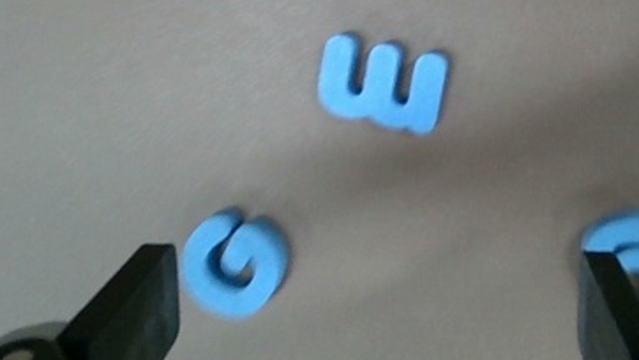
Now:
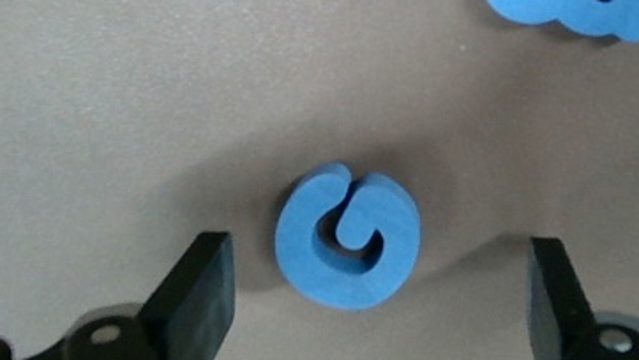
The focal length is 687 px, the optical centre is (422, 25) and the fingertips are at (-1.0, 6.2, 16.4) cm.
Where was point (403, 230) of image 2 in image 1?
[269, 259]
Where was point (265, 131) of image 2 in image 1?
[184, 184]
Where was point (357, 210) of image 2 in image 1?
[236, 245]
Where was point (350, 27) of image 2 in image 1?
[238, 115]
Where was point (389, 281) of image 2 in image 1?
[259, 296]
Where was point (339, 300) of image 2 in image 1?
[223, 309]
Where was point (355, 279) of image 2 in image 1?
[234, 294]
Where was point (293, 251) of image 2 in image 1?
[192, 272]
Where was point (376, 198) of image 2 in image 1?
[251, 236]
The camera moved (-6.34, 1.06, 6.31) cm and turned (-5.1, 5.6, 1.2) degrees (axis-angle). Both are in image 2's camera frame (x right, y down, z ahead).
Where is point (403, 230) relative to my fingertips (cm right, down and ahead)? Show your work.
Match in image 1: (269, 259)
Lens distortion: small
Corrected for the turn = (269, 259) rotated by (5.1, -5.6, -1.2) degrees = (206, 202)
Shift in x = 206 - 403 = -197 px
Pixels from centre = 206 - 422 = -216 px
Depth = (focal length × move right - pixels from centre × move ahead) / shift = (687 × (-6.34) - (-216) × 6.31) / (-197) = (-4355.58 - (-1362.96)) / (-197) = -2992.62 / (-197) = 15.2 cm
Right of the camera = (x - centre x) × depth / focal length = (403 - 422) × 15.2 / 687 = -0.4 cm
Down from the camera = (y - centre y) × depth / focal length = (230 - 25) × 15.2 / 687 = 4.5 cm
Offset = (right, down, depth) - fingertips = (-0.4, 4.5, 15.2) - (-1.0, 6.2, 16.4) = (0.6, -1.7, -1.2) cm
Between the fingers? maybe
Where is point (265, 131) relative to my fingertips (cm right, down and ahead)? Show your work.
Match in image 1: (184, 184)
Lens distortion: small
Corrected for the turn = (184, 184) rotated by (5.1, -5.6, -1.2) degrees = (114, 131)
Shift in x = 114 - 265 = -151 px
Pixels from centre = 114 - 422 = -308 px
Depth = (focal length × move right - pixels from centre × move ahead) / shift = (687 × (-6.34) - (-308) × 6.31) / (-151) = (-4355.58 - (-1943.48)) / (-151) = -2412.1 / (-151) = 16.0 cm
Right of the camera = (x - centre x) × depth / focal length = (265 - 422) × 16.0 / 687 = -3.7 cm
Down from the camera = (y - centre y) × depth / focal length = (131 - 25) × 16.0 / 687 = 2.5 cm
Offset = (right, down, depth) - fingertips = (-3.7, 2.5, 16.0) - (-1.0, 6.2, 16.4) = (-2.7, -3.7, -0.4) cm
Between the fingers? no
